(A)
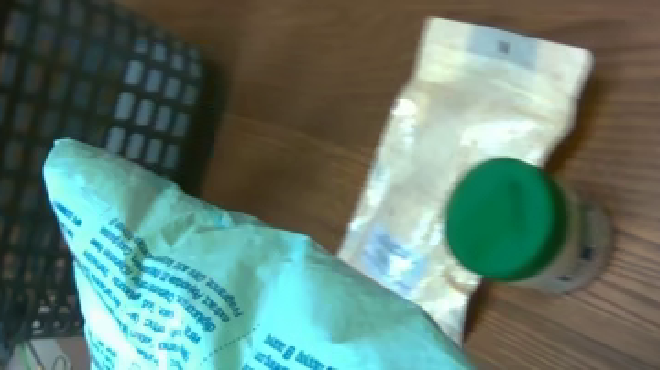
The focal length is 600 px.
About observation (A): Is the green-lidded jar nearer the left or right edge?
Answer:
right
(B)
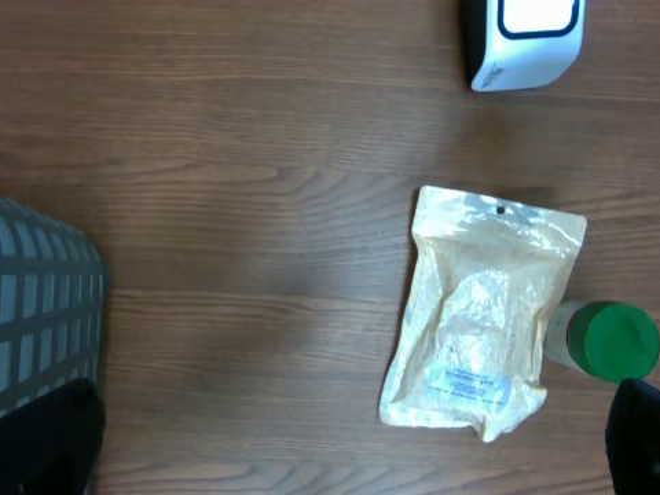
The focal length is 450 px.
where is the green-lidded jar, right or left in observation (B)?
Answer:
right
